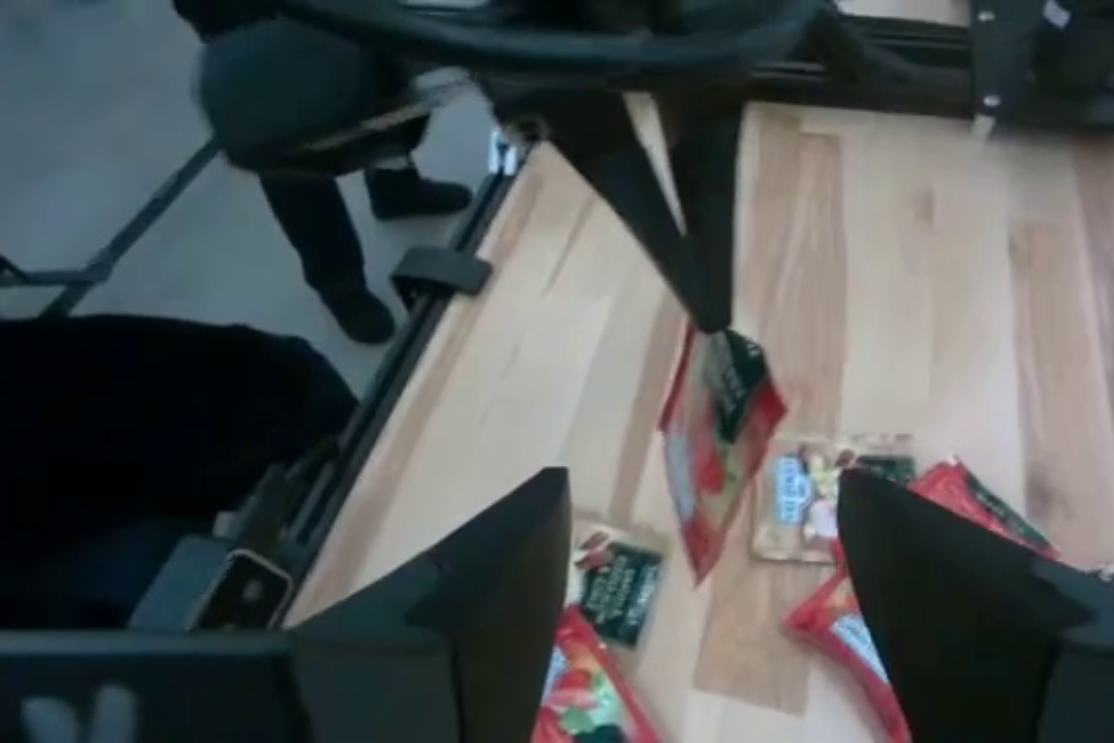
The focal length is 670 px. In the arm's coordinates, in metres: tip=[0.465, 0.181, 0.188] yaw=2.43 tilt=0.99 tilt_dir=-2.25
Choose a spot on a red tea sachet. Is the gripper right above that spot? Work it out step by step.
Red tea sachet: at (706, 459)
Going straight down, the gripper lands at: (696, 711)
Gap right in the image ≈ 0.003 m
Gap up in the image ≈ 0.037 m
Image right, in the arm's axes = (cos(yaw), sin(yaw)) = (cos(2.43), sin(2.43)) = (-0.757, 0.653)
Image up, in the arm's axes = (-sin(yaw), cos(yaw)) = (-0.653, -0.757)
Move = gap right × image right + gap up × image up = 0.003 × (-0.757, 0.653) + 0.037 × (-0.653, -0.757) = (-0.026, -0.026) m
New position = tip + move = (0.465, 0.181) + (-0.026, -0.026) = (0.439, 0.155) m
Distance to move = √((-0.026)² + (-0.026)²) = 0.037 m
Lined up (within 0.02 m)? 0.037 ≥ 0.02, so no
